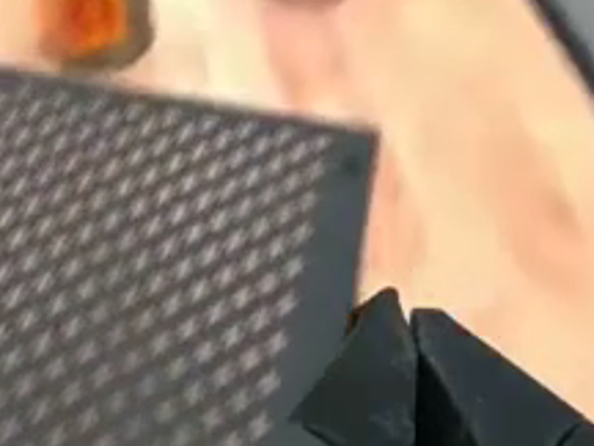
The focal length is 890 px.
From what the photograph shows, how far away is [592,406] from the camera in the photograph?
460 mm

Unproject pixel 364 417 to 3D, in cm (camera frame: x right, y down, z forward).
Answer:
(0.6, 1.6, 7.6)

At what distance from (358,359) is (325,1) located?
58.3cm

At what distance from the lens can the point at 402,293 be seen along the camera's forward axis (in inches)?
19.47

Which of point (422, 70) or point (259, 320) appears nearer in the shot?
point (259, 320)

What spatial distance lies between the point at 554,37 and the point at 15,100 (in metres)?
0.40

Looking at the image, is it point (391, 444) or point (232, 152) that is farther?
point (232, 152)

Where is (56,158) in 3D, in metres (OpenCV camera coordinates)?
(-0.097, -0.026, 0.362)

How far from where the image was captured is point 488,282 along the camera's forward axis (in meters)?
0.50

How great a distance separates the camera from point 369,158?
0.37 metres

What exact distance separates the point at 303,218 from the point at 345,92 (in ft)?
0.82

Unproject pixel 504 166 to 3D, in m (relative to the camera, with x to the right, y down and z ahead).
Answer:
(0.130, -0.035, 0.552)

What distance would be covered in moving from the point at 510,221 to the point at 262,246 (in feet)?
0.77

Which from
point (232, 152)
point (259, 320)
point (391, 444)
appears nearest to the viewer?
point (391, 444)

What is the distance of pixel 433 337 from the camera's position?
0.10 meters

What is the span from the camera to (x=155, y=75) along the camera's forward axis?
1.915 ft

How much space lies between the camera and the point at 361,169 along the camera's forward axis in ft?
1.20

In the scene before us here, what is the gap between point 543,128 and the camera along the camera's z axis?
1.884 ft

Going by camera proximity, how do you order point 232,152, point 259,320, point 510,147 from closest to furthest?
point 259,320
point 232,152
point 510,147

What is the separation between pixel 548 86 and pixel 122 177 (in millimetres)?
348

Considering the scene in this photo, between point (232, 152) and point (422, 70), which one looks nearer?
point (232, 152)

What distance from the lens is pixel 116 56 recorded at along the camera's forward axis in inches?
23.22

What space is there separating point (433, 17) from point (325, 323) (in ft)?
1.22
